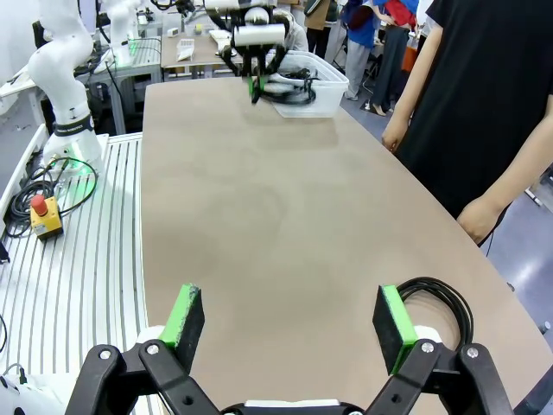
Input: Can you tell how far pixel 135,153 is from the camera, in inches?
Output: 35.8 in
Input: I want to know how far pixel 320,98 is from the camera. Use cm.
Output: 79.7 cm
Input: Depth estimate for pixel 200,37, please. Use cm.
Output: 226.2 cm
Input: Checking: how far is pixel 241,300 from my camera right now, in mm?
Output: 415 mm
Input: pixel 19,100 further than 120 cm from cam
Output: yes
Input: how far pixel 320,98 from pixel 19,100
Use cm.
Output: 222.4 cm
